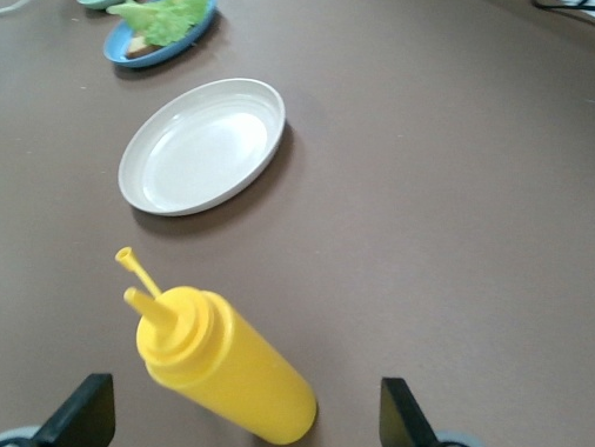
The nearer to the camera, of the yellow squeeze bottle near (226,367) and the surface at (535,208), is the yellow squeeze bottle near (226,367).
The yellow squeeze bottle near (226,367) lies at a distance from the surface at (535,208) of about 264 mm.
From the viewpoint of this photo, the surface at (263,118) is 502 mm away.
